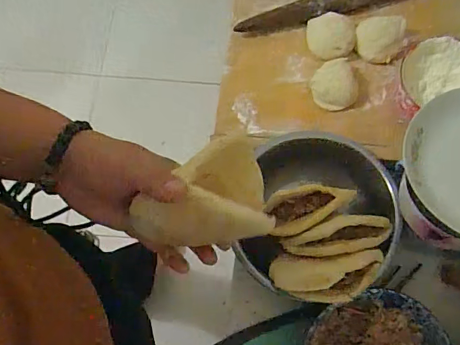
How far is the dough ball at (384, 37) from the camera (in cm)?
57.4
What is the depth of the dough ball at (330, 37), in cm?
57.0
